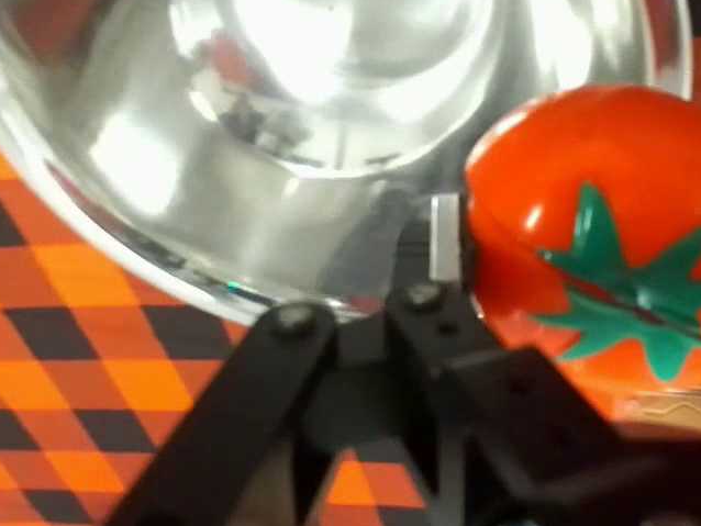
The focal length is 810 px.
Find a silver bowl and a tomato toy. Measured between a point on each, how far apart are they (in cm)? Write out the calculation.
Silver bowl: pixel (106, 34), depth ≈ 23.3 cm
Tomato toy: pixel (622, 143), depth ≈ 14.3 cm
Difference across the image ≈ 13.5 cm
Depth difference = 23.3 − 14.3 = 9.0 cm
Distance = √(difference across the image² + depth difference²) = √(13.5² + 9.0²) = 16.2 cm
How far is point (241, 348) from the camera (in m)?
0.110
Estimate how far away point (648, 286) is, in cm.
13.9
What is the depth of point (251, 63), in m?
0.266
